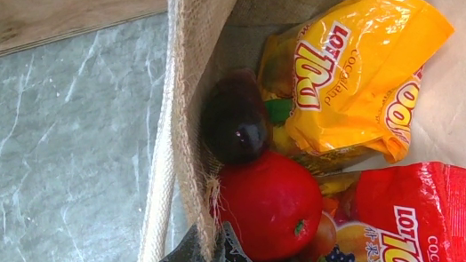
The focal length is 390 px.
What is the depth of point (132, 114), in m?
0.369
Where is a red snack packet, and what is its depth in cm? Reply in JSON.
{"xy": [406, 259], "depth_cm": 23.3}
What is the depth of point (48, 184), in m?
0.356
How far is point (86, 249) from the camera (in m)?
0.352
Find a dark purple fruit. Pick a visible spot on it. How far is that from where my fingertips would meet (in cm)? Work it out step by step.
Where the fingertips would meet: pixel (216, 228), depth ≈ 14.9 cm
Dark purple fruit: pixel (234, 120), depth ≈ 23.1 cm
Forward = object depth - fingertip depth = 23.1 - 14.9 = 8.2 cm
Right of the fingertips ≈ 0.7 cm
Down from the fingertips ≈ -5.5 cm
Distance = sqrt(forward^2 + right^2 + down^2) = sqrt(8.2^2 + 0.7^2 + (-5.5)^2) = 9.9 cm
